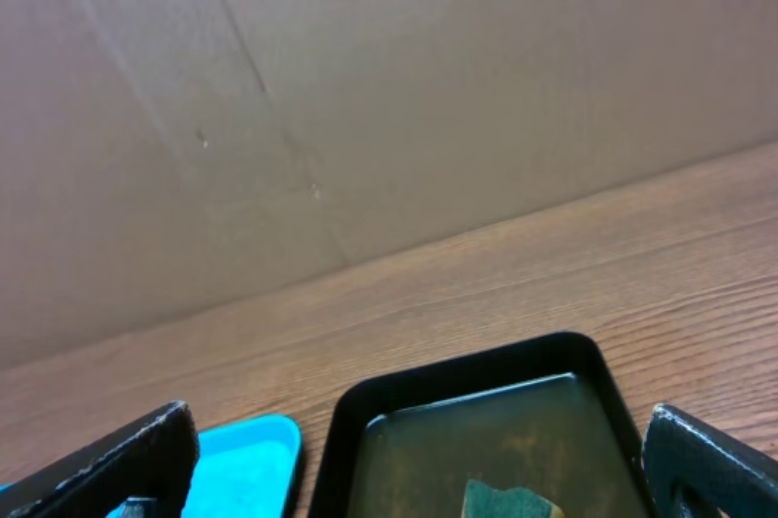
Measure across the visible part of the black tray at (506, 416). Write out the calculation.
Real size ~ 19.2 cm
Edge pixels: (330, 426), (632, 424)
Size in the image = sqrt((632 - 330)**2 + (426 - 424)**2) = 302 px
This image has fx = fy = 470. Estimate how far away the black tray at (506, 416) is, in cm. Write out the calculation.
Depth = focal length * real size / size in the image = 470 * 19.2 / 302 = 29.9 cm
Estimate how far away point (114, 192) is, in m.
0.613
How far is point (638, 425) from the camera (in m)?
0.289
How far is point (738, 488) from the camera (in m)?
0.068
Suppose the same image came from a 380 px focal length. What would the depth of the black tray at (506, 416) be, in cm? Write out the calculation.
Depth = focal length * real size / size in the image = 380 * 19.2 / 302 = 24.2 cm
